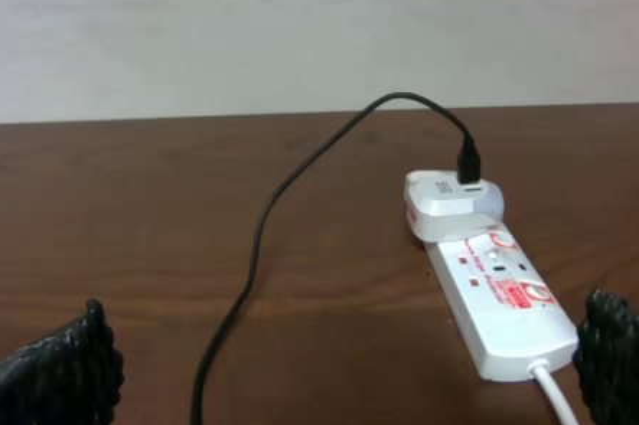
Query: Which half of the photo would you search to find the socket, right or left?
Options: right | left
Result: right
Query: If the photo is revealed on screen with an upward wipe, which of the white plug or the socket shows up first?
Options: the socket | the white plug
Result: the socket
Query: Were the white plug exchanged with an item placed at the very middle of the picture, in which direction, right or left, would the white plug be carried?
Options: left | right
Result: left
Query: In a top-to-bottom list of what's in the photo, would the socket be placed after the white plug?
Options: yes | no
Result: yes
